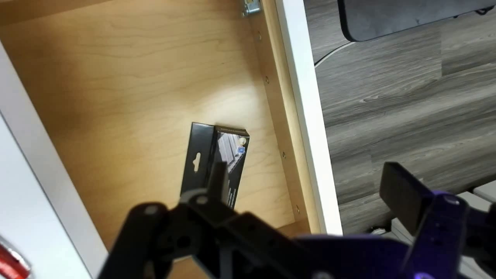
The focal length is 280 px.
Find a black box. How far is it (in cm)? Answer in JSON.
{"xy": [219, 142], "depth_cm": 35.3}
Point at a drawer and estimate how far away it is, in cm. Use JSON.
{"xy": [135, 67], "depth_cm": 33.9}
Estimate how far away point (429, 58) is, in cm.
118.3
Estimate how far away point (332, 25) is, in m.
1.070
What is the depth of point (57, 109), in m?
0.337
